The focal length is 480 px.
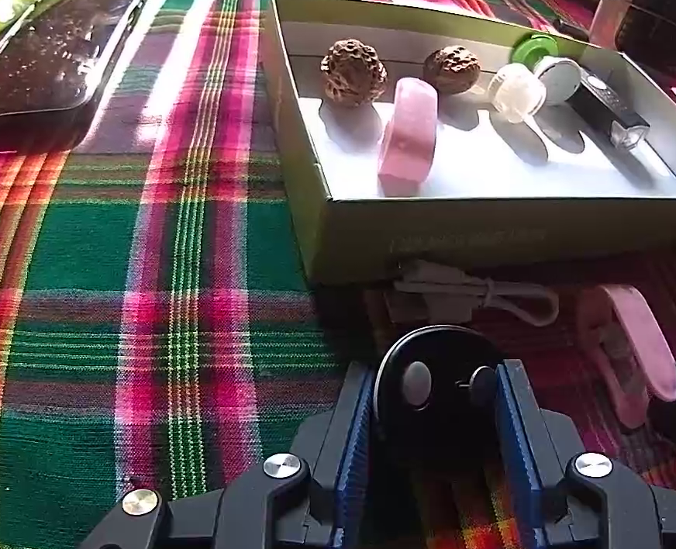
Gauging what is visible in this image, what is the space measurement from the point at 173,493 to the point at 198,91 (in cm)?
16.5

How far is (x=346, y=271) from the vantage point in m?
0.140

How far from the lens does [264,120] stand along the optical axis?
19.4cm

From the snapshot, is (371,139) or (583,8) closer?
(371,139)

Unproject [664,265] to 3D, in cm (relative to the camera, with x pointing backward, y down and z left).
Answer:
(-18.7, -0.3, -15.2)

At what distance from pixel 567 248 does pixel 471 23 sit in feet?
0.487

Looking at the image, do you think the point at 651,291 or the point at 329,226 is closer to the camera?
the point at 329,226

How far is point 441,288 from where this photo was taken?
5.52 inches

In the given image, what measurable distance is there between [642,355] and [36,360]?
181mm

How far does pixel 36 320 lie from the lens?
0.408ft

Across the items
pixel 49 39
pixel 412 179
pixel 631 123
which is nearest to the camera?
pixel 412 179

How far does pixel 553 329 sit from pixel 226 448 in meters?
0.114

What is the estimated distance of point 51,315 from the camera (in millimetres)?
127

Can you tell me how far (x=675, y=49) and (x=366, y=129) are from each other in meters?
0.325

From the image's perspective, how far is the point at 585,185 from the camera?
0.209m

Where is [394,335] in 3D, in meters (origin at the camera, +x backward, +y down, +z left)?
(-0.144, 0.019, -0.017)

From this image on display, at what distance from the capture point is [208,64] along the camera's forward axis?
21.6 centimetres

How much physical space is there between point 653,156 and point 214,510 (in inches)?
11.90

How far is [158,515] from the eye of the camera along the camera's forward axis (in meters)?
0.072

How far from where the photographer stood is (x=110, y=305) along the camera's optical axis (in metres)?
0.133

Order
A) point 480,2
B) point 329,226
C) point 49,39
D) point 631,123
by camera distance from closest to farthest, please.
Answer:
point 329,226 < point 49,39 < point 631,123 < point 480,2

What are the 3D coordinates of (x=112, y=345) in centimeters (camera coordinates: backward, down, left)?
(-12.6, 2.0, 6.6)

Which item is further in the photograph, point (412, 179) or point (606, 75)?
point (606, 75)
